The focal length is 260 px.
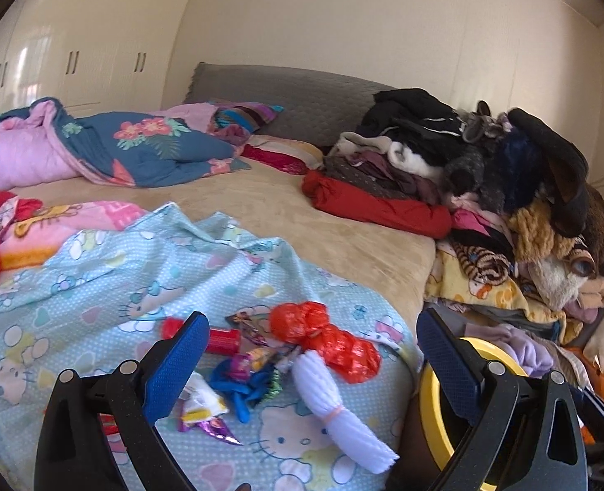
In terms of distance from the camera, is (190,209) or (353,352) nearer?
(353,352)

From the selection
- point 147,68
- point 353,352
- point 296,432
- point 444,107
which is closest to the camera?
point 296,432

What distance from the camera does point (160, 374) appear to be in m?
0.064

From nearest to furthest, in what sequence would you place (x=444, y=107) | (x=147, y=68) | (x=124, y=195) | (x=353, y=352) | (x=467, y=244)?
(x=353, y=352)
(x=124, y=195)
(x=467, y=244)
(x=444, y=107)
(x=147, y=68)

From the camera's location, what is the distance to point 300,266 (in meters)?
0.441

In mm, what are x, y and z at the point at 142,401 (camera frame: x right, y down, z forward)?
(-48, 46, 54)

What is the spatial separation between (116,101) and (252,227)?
2.563 meters

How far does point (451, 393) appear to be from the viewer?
0.219 feet

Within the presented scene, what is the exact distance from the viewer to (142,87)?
1938mm

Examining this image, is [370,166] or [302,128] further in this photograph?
[302,128]

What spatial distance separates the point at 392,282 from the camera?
0.510 metres

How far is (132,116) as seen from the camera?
0.721 m

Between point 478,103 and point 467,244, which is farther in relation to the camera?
point 478,103

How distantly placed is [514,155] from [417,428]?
35.29 inches

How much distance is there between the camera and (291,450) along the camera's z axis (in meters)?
0.184

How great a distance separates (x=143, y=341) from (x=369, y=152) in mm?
891

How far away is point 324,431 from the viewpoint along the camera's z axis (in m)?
0.211

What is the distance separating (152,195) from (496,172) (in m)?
1.137

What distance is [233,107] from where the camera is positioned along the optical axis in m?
1.432

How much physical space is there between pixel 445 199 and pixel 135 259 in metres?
0.960

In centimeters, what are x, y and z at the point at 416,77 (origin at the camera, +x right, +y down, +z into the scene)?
(73.0, -108.5, 125.5)

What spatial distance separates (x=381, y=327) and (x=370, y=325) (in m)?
0.018

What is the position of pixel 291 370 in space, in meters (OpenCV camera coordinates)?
(-0.011, 0.127, 0.237)
